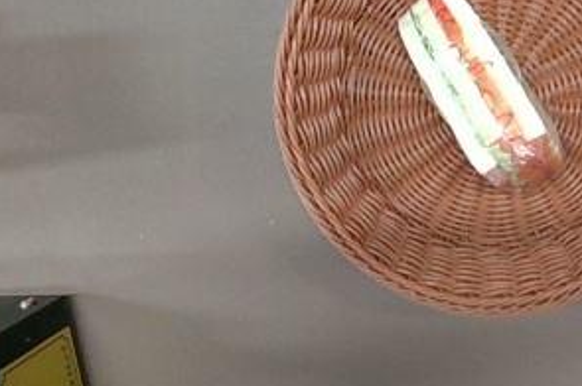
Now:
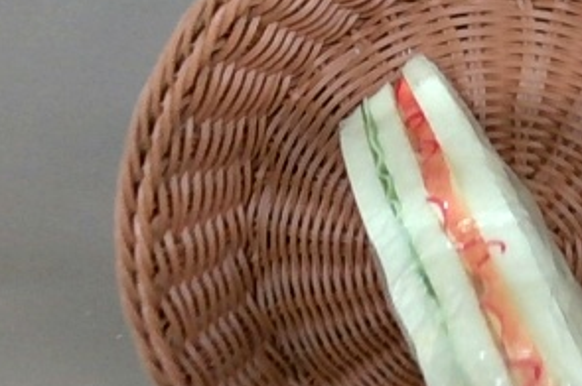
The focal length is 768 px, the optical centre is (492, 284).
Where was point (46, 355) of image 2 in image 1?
[214, 187]
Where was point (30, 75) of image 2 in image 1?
[212, 7]
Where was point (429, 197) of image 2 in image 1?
[451, 46]
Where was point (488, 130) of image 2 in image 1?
[482, 19]
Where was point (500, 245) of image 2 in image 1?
[490, 64]
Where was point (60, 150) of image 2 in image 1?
[227, 52]
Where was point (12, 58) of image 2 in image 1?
out of view
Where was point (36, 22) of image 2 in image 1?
out of view
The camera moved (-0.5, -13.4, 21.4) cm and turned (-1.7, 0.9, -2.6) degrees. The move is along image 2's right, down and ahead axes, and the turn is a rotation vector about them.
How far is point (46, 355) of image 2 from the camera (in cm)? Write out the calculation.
Match in image 1: (214, 187)
Lens distortion: small
With the camera's turn undone = (214, 187) rotated by (1.7, -0.9, 2.6) degrees = (204, 150)
Disparity in y = 150 - 355 = -205 px
Pixels from centre = 150 - 284 = -134 px
Depth = (focal length * move down - pixels from centre * move ahead) / disparity = (768 * (-13.4) - (-134) * 21.4) / (-205) = (-10291.2 - (-2867.6)) / (-205) = -7423.6 / (-205) = 36.2 cm
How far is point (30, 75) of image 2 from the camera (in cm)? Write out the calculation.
Match in image 1: (212, 7)
Lens distortion: small
With the camera's turn undone = (212, 7) rotated by (1.7, -0.9, 2.6) degrees = (209, -34)
Disparity in x = 209 - 30 = 179 px
Pixels from centre = 209 - 492 = -283 px
Depth = (focal length * move right - pixels from centre * move ahead) / disparity = (768 * (-0.5) - (-283) * 21.4) / 179 = (-384 - (-6056.2)) / 179 = 5672.2 / 179 = 31.7 cm
